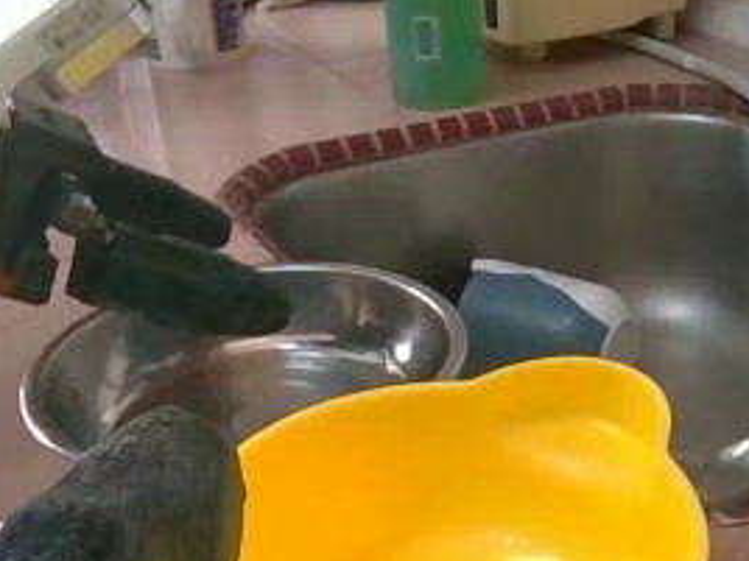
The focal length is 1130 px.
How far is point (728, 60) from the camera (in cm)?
77.3
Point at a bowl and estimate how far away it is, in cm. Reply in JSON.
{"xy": [364, 327], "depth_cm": 41.4}
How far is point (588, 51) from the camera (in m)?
0.80
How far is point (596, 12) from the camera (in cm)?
76.9
